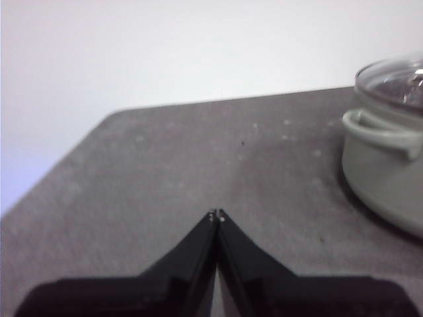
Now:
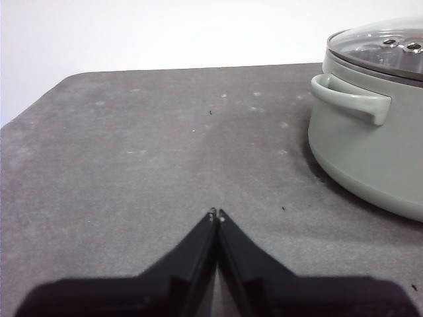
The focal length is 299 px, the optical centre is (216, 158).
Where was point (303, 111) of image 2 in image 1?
[336, 138]
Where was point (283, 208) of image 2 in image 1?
[321, 239]
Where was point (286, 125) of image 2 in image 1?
[319, 153]
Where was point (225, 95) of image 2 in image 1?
[256, 125]
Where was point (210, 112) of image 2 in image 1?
[242, 143]
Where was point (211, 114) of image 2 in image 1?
[244, 145]
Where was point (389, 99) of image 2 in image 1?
[420, 135]
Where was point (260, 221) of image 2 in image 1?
[298, 253]
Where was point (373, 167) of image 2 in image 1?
[411, 199]
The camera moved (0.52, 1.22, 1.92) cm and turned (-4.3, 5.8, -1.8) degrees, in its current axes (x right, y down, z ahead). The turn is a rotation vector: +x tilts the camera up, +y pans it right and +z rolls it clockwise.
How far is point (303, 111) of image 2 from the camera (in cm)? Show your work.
Match in image 1: (336, 138)
Lens distortion: small
Without the rotation = (336, 138) rotated by (4.3, -5.8, 1.8) degrees = (304, 120)
Parallax in y = 120 - 111 = 9 px, too small to triangulate
Depth by eye ≈ 51.2 cm
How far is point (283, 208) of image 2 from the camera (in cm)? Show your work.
Match in image 1: (321, 239)
Lens distortion: small
Without the rotation = (321, 239) rotated by (4.3, -5.8, 1.8) degrees = (284, 216)
Parallax in y = 216 - 208 = 8 px, too small to triangulate
Depth by eye ≈ 30.7 cm
